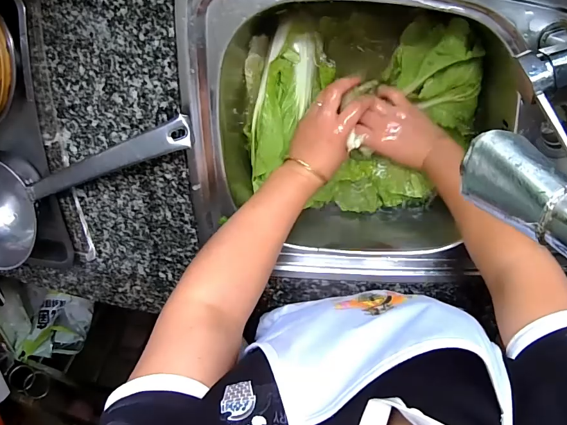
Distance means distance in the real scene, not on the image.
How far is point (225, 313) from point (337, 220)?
258 millimetres

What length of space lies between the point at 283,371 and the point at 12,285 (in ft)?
3.105

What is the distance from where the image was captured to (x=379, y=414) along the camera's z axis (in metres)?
0.228

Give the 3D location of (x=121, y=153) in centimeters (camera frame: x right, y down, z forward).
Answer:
(-17.0, -5.7, 38.5)

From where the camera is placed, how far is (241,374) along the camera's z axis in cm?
25.9

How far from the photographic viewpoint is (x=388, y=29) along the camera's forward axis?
43.2 centimetres

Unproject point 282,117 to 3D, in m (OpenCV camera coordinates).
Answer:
(-0.002, -0.116, 0.479)

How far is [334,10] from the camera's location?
426mm

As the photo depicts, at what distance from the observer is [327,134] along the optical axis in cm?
44.3

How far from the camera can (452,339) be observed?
0.664 ft

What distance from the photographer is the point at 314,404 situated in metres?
0.215

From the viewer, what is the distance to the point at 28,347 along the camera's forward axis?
1.024 meters

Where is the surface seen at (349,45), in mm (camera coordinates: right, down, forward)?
(78, -206, 455)

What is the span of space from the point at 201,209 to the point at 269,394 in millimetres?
284

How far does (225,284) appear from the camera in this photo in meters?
0.353
